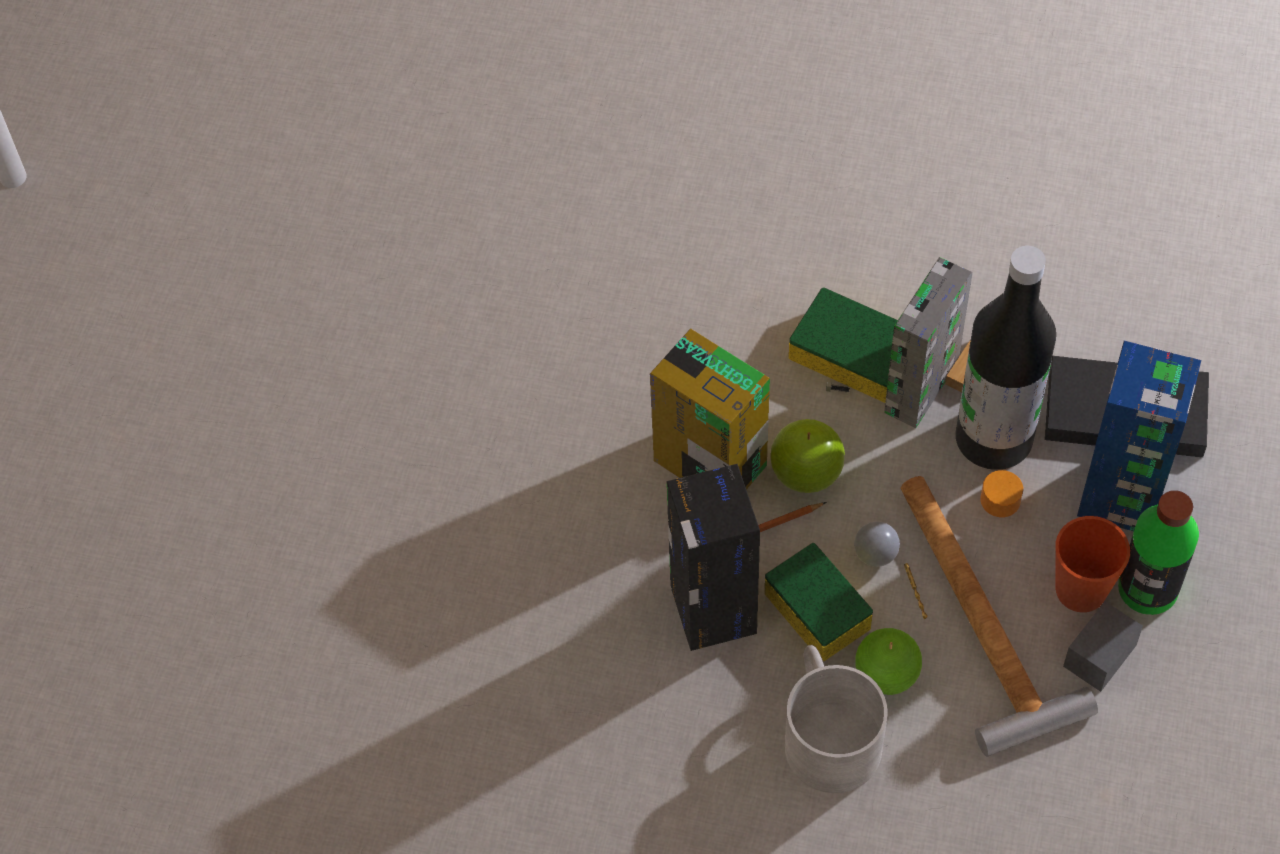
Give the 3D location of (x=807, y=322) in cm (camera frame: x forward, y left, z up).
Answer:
(238.8, -16.6, 10.3)

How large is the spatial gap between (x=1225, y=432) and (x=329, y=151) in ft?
3.182

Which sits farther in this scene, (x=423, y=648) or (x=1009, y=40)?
(x=1009, y=40)

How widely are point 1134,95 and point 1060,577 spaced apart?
61.9cm

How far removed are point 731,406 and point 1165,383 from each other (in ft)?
1.269

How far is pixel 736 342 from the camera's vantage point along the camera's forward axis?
2421mm

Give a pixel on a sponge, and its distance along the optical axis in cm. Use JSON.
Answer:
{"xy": [818, 601], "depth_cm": 222.6}

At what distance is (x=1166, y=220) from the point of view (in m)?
2.483

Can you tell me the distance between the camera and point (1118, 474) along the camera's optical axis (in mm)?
2222

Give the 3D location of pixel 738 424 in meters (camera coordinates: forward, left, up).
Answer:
(2.205, -0.090, 0.002)

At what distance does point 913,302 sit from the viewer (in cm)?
225.1

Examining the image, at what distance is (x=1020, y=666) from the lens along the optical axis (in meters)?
2.205

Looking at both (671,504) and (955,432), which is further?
(955,432)

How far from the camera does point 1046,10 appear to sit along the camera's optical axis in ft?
8.629

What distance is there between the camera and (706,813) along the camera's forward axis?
2.165 meters

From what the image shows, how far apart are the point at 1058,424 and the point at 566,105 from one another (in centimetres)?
64.1

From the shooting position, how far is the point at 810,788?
7.133ft

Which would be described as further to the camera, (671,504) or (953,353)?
(953,353)
